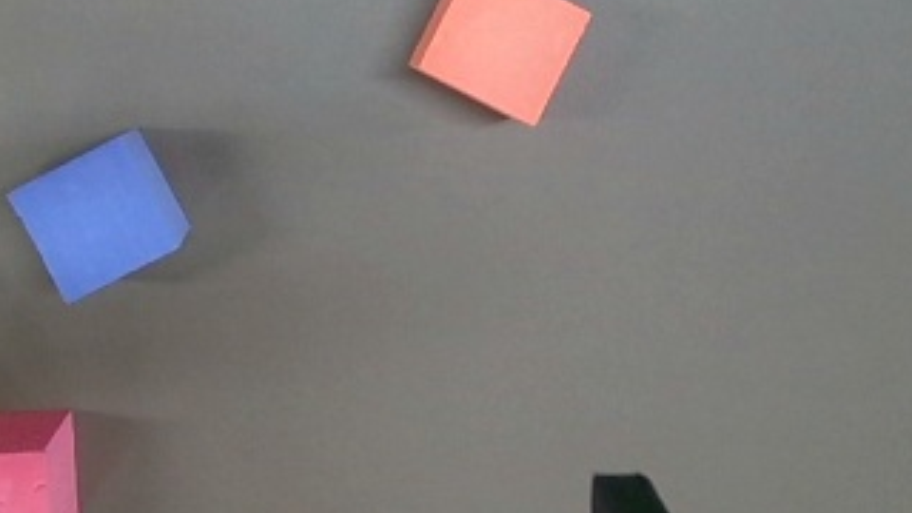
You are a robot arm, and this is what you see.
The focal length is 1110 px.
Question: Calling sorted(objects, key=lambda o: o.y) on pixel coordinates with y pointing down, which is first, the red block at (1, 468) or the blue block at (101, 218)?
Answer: The blue block.

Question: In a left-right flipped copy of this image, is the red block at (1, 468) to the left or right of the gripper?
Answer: Right.

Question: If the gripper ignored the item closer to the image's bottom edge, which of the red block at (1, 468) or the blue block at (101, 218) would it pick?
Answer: The blue block.

